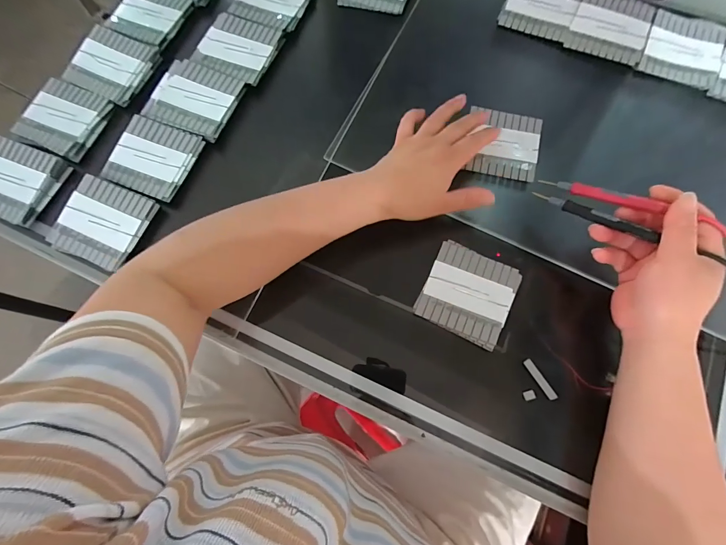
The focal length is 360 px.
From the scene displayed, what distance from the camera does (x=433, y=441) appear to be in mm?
309

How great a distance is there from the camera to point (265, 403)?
0.500 metres

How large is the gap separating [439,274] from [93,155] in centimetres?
37.7

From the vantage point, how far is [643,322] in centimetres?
27.3

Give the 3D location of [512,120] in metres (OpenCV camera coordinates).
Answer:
(0.158, -0.161, 0.384)

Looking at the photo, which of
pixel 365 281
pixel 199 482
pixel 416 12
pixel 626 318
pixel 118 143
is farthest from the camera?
pixel 365 281

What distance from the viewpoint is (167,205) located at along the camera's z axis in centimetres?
36.1

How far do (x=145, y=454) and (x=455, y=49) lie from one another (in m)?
0.466

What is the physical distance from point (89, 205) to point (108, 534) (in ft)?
1.015

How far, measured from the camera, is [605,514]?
26.7cm

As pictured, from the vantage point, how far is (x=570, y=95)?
1.335 feet

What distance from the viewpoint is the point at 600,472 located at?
282 millimetres

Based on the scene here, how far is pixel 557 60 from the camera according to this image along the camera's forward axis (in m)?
0.403

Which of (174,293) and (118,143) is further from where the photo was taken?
(118,143)

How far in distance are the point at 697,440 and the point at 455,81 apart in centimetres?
38.6

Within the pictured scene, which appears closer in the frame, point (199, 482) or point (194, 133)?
point (199, 482)

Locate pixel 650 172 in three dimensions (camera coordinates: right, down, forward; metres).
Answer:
(0.324, -0.112, 0.411)

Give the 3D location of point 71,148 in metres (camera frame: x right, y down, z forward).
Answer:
(-0.295, -0.126, 0.361)

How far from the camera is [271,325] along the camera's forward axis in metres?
0.904

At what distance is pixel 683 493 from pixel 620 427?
0.049 m

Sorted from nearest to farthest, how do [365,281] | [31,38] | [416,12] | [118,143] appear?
[118,143]
[416,12]
[365,281]
[31,38]

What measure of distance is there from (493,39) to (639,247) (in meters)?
0.278

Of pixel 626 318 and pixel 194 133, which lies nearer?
pixel 626 318
